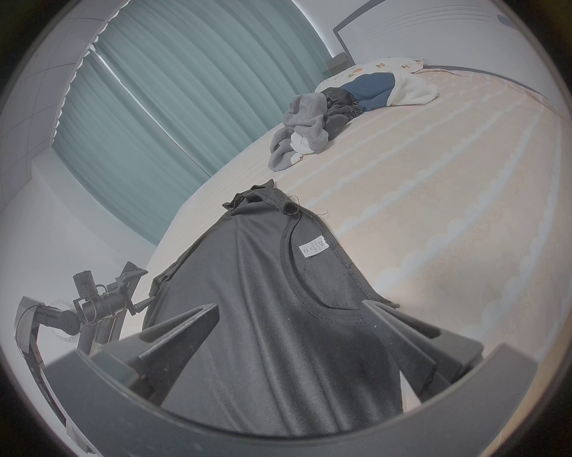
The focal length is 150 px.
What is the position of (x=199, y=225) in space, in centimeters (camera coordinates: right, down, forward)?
(-30.8, -1.3, 51.3)

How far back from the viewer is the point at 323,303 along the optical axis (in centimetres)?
12.9

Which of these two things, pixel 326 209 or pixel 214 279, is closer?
pixel 326 209

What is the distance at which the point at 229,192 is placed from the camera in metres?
0.54

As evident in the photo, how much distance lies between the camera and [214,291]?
0.23 m

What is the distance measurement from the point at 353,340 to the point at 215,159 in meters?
1.74

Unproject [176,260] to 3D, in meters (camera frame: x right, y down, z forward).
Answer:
(-0.367, 0.107, 0.452)

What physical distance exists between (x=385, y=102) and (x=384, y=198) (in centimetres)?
35.9

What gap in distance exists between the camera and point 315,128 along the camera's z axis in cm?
29.4

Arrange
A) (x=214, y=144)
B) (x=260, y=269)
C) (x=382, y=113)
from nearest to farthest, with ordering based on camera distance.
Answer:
(x=260, y=269), (x=382, y=113), (x=214, y=144)

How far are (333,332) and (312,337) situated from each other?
1.9cm

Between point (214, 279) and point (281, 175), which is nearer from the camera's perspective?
point (214, 279)

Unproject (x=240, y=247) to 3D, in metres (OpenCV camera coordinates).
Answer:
(-0.076, 0.032, 0.255)

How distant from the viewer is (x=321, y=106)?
0.33 metres

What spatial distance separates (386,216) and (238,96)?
1.58m

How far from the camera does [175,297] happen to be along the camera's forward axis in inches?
11.77

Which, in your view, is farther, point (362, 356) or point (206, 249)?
point (206, 249)

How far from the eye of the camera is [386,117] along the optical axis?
0.893ft

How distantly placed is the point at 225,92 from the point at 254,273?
5.239 ft

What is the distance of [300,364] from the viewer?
0.10 m

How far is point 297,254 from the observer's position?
7.19 inches

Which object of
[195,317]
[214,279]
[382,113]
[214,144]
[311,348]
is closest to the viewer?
[195,317]

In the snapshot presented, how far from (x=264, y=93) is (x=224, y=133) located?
0.53 meters
